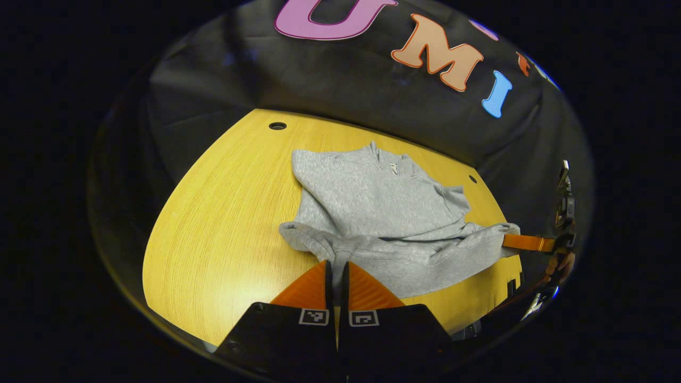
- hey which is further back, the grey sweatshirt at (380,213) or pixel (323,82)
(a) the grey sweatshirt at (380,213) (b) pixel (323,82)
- (b)
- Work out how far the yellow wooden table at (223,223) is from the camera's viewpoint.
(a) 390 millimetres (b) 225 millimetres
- (b)
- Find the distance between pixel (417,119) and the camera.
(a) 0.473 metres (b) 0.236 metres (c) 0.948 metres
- (a)
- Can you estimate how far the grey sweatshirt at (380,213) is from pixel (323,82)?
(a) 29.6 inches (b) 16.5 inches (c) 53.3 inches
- (b)
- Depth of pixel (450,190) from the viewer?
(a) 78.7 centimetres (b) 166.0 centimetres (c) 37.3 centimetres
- (c)
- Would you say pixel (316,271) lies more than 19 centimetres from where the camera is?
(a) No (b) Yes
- (a)
